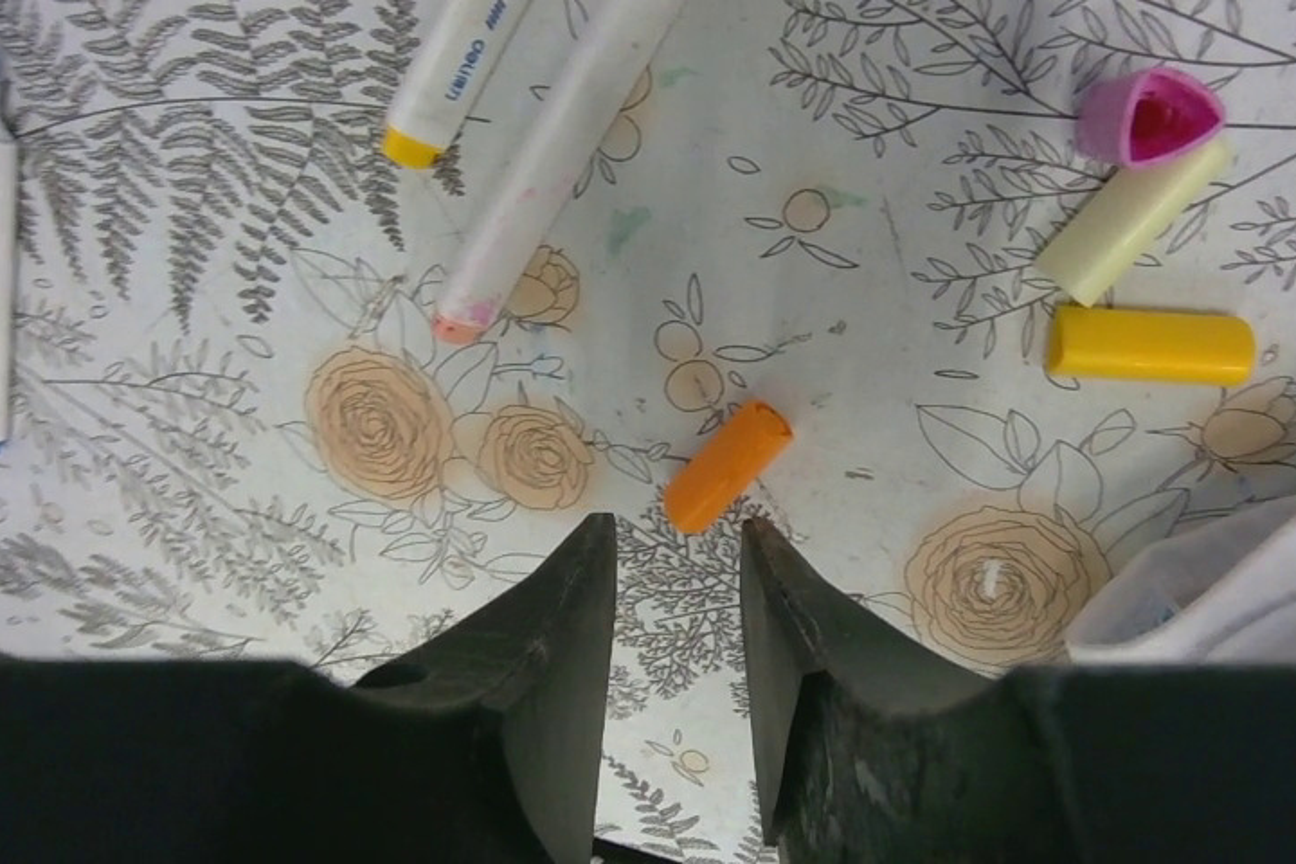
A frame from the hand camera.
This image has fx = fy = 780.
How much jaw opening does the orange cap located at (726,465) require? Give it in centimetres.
1.3 cm wide.
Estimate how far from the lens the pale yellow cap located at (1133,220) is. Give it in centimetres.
Roughly 12.4 cm from the viewpoint.
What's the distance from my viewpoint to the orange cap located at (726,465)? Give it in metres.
About 0.163 m from the camera.
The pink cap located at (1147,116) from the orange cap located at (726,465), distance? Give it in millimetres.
About 93 mm apart.
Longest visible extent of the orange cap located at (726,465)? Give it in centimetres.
About 3.4 cm, I think.
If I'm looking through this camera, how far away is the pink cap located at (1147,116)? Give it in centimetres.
The pink cap located at (1147,116) sits about 10.7 cm away.
